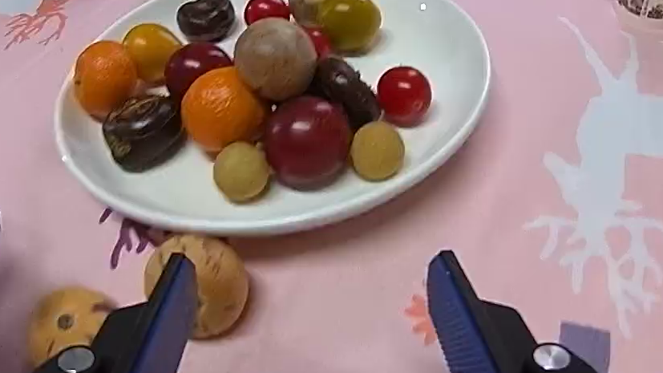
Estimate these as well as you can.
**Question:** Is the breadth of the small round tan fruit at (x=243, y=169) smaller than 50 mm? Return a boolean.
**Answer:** True

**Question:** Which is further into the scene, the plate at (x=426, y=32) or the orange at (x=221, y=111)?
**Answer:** The plate.

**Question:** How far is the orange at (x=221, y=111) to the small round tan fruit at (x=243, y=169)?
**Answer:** ~33 mm.

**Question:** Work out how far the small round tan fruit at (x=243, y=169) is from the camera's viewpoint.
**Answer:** ~220 mm.

